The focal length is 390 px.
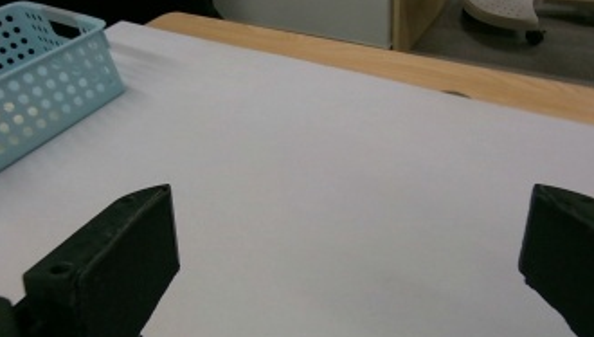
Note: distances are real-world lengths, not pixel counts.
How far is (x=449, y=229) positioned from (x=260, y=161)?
173 millimetres

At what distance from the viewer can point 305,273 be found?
0.268 m

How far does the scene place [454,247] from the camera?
0.264 m

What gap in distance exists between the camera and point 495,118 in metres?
0.356

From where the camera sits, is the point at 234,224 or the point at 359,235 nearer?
the point at 359,235

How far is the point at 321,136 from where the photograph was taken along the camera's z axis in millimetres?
372

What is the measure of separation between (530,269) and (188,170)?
1.039ft

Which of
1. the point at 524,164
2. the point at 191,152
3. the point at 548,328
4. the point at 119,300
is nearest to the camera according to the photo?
the point at 119,300

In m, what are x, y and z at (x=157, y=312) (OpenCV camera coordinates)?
(-0.093, 0.096, 0.262)

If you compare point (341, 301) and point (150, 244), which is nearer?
point (150, 244)

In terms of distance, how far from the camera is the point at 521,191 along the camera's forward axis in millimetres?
291

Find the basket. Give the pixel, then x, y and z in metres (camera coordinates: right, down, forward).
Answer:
(13, 94), at (-0.273, -0.071, 0.387)

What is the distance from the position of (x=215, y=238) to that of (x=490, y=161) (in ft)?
0.758

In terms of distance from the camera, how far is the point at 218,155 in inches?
14.71

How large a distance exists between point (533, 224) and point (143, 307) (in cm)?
8.6

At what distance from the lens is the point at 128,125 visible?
43.3 centimetres

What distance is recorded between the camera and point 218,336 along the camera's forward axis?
244 mm

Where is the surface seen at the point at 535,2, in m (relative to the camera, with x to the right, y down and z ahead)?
(1.049, -0.729, 1.678)
